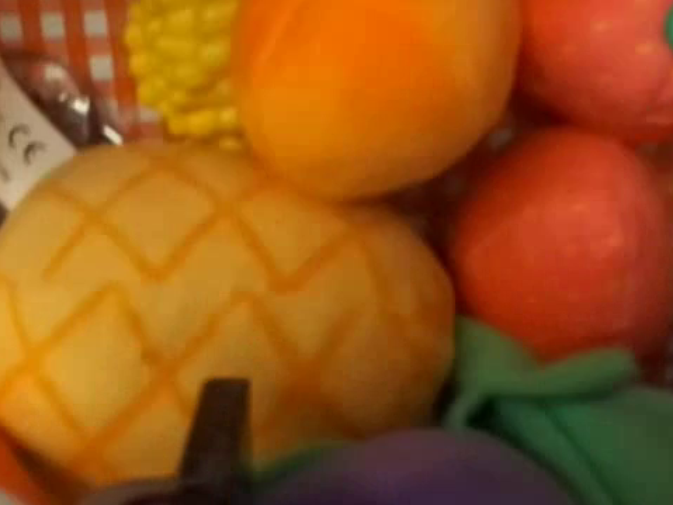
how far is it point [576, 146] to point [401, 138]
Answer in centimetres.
4.5 cm.
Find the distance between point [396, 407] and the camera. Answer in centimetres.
20.1 cm.
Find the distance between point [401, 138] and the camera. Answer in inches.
7.3 in.
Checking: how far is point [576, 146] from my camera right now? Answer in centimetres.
21.0 cm.
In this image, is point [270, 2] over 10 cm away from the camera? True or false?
True.
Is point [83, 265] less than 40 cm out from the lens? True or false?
True.
